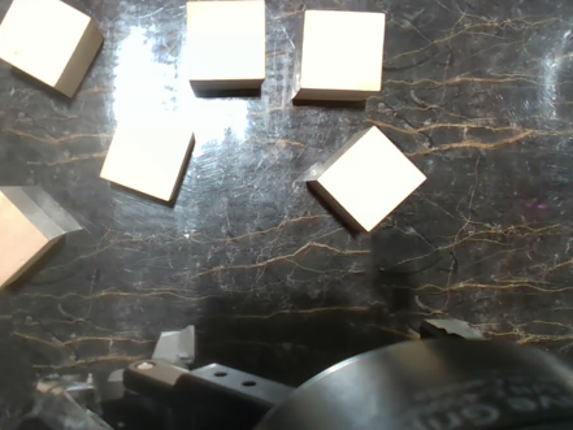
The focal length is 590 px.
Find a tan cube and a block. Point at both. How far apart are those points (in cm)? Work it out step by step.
Tan cube: pixel (342, 44), depth: about 37.3 cm
Block: pixel (47, 39), depth: about 37.3 cm
Gap in the image plane: about 18.6 cm
Depth gap = 37.3 - 37.3 = 0.0 cm
Total distance = sqrt(gap in the image plane^2 + depth gap^2) = sqrt(18.6^2 + 0.0^2) = 18.6 cm
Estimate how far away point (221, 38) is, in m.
0.373
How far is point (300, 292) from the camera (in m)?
0.427
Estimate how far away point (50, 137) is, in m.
0.424
